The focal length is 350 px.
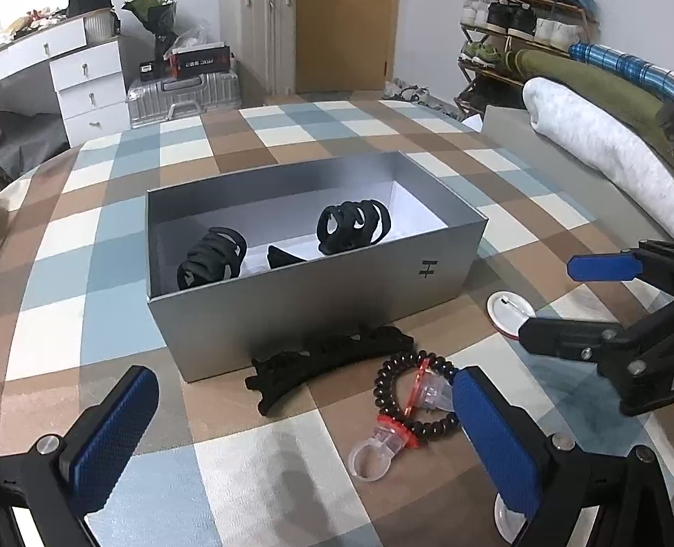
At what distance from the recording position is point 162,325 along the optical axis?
0.434ft

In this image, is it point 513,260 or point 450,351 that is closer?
point 450,351

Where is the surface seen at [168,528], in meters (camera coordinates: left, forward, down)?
(0.071, 0.108, 0.113)

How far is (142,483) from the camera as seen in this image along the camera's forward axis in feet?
0.40

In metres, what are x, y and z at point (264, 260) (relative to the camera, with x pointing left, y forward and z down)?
(0.050, 0.236, -0.009)

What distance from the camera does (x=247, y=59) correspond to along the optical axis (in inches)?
52.82

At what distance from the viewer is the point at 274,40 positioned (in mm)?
1331

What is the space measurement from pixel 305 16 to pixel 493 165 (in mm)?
1968

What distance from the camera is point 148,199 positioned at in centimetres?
17.5

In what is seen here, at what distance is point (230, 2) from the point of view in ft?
3.95

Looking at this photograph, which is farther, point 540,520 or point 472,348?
point 472,348

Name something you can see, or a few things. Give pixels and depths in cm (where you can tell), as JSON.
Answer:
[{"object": "long black claw-style clip", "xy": [327, 358], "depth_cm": 17.4}, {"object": "black bead bracelet", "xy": [385, 385]}, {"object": "grey box", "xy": [322, 304], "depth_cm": 16.9}]

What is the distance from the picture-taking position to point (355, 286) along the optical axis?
17.1 centimetres

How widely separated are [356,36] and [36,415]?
2483 millimetres

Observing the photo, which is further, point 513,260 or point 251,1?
point 251,1

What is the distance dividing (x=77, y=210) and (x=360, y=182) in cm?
28.1

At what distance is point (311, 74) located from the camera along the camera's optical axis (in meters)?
1.99

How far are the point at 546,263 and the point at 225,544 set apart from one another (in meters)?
0.31
